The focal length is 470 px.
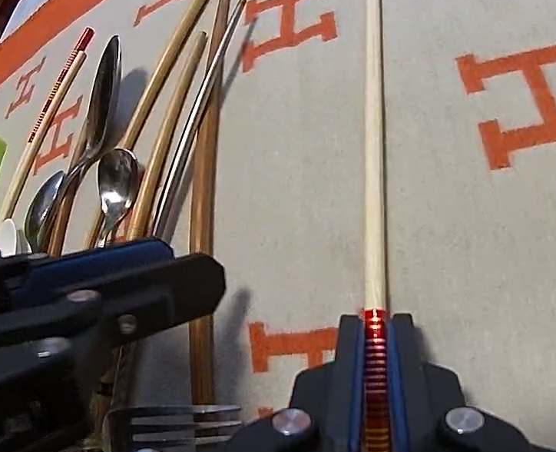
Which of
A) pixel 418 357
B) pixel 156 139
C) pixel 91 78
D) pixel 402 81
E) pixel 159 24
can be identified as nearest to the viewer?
pixel 418 357

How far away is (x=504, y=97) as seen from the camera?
0.131 m

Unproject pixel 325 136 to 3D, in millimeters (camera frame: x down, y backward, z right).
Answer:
(-32, -164, 16)

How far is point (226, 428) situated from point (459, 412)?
0.095 meters

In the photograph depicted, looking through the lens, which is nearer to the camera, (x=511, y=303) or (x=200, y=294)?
(x=511, y=303)

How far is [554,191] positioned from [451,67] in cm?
5.7

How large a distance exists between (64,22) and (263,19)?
25.0 centimetres

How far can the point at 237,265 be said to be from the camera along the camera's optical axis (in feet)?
0.548

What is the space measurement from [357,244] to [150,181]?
101 millimetres

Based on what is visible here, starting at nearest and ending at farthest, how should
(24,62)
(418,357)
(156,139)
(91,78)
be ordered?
(418,357), (156,139), (91,78), (24,62)

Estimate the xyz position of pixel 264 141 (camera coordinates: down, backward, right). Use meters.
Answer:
(-0.032, -0.179, -0.006)

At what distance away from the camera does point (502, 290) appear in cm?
11.6

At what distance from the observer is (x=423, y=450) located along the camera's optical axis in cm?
7.1

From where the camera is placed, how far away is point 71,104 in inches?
11.22

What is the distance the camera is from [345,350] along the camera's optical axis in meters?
0.101

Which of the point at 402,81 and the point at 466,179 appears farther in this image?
the point at 402,81

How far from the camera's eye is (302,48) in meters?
0.185

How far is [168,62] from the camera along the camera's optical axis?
0.753 feet

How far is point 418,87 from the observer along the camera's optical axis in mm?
150

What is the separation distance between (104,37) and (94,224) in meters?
0.151

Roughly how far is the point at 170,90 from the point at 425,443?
20.1 centimetres

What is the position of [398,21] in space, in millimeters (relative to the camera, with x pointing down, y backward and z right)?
(-79, -164, 44)
